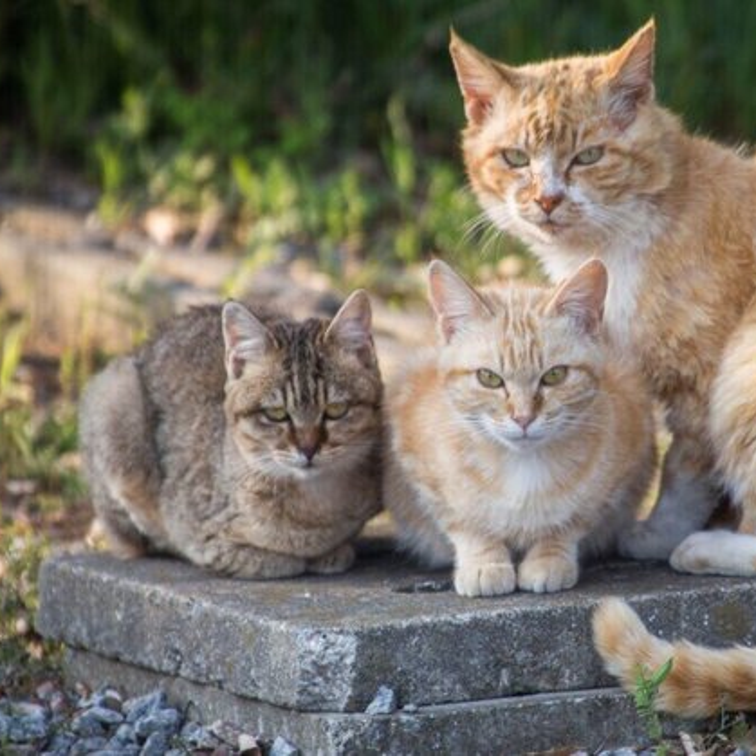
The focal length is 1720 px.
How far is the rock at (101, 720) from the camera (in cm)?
487.5
